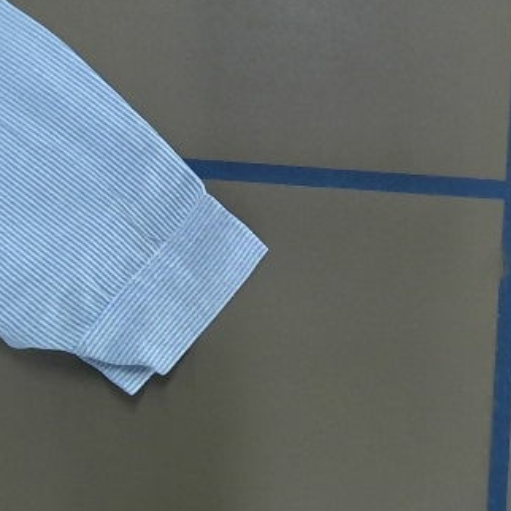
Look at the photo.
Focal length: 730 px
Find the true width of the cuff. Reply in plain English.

About 4.4 centimeters.

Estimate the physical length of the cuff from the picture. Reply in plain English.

My estimate is 10.3 centimeters.

